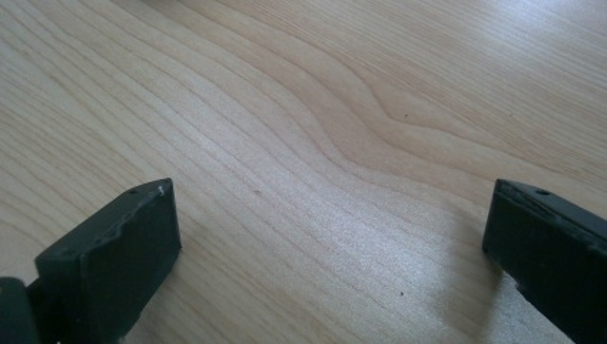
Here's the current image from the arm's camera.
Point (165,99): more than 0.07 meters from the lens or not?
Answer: Yes.
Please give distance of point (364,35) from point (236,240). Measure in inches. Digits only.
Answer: 4.1
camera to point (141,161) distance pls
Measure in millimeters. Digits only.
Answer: 112
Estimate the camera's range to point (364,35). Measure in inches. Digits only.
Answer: 5.4
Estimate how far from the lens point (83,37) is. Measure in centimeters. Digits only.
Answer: 13.9
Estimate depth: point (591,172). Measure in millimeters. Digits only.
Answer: 109
